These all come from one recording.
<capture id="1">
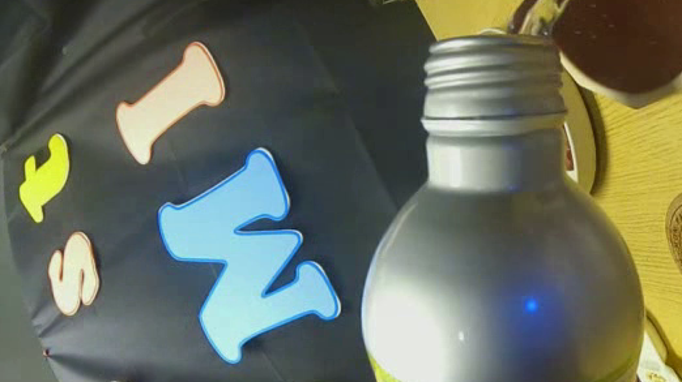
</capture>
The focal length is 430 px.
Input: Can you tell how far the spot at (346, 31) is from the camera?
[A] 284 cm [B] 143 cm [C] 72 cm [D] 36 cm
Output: [C]
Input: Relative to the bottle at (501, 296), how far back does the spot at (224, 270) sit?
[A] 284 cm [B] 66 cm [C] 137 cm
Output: [B]
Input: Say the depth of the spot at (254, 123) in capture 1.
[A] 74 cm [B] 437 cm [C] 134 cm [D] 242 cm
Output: [A]
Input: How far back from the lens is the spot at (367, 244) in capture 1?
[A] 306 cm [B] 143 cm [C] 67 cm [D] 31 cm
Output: [C]
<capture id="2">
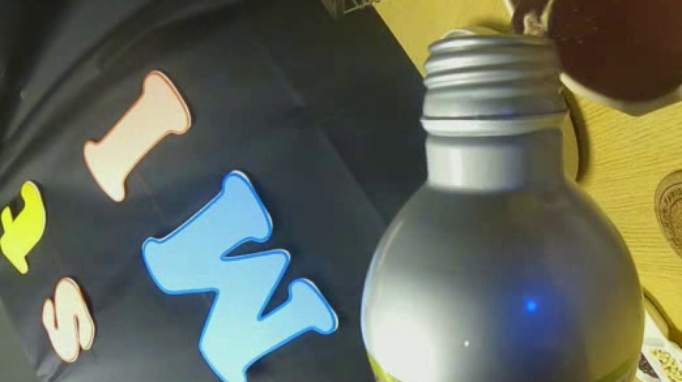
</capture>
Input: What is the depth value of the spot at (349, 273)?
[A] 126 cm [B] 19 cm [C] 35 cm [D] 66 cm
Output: [D]
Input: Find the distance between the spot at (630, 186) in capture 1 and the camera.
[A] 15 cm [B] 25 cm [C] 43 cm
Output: [B]
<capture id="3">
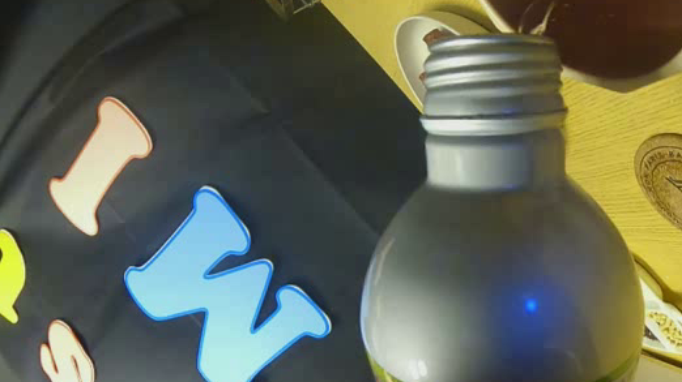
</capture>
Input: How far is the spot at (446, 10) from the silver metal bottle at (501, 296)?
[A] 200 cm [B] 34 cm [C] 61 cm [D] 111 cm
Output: [B]
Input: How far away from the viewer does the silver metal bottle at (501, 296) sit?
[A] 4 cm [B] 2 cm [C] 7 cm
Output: [C]
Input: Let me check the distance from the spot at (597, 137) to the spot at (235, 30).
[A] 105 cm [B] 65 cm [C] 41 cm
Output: [B]
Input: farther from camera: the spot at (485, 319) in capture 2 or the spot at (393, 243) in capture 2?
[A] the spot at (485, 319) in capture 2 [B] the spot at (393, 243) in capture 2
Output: [B]
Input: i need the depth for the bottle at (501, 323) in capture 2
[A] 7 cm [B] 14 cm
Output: [A]
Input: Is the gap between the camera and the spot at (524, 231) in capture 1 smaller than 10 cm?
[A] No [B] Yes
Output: [B]
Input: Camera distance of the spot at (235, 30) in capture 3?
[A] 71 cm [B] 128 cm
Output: [A]
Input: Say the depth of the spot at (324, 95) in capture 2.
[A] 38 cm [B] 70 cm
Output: [B]
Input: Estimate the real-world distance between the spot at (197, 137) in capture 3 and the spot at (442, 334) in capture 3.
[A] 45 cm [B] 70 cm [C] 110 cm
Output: [B]
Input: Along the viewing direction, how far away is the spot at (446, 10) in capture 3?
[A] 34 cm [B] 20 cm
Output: [A]
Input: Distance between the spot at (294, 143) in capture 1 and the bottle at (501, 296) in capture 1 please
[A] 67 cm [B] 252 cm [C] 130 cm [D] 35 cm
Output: [A]
